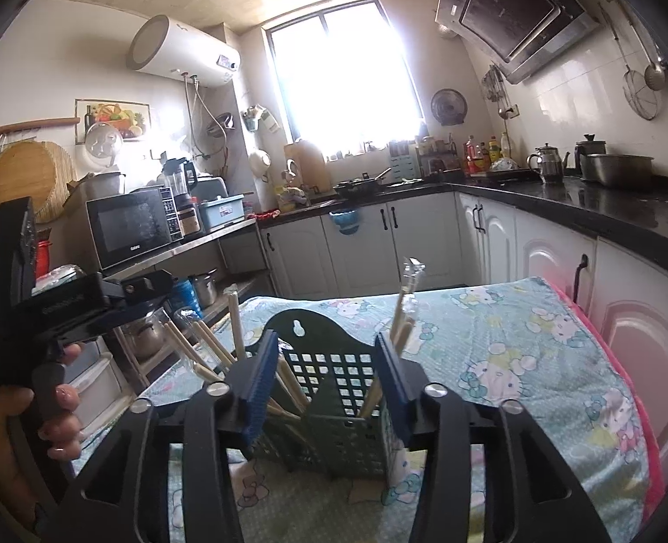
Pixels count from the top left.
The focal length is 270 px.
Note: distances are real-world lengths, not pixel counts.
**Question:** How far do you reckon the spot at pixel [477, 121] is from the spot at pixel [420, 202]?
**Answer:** Around 3.2 feet

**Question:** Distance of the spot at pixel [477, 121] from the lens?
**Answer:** Around 5.3 feet

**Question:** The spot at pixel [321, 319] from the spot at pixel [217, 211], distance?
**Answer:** Around 4.6 feet

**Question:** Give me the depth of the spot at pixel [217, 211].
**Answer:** Around 4.6 feet

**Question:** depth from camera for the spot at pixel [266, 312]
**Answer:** Around 2.1 feet

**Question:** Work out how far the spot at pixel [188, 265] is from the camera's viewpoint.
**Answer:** Around 5.0 feet

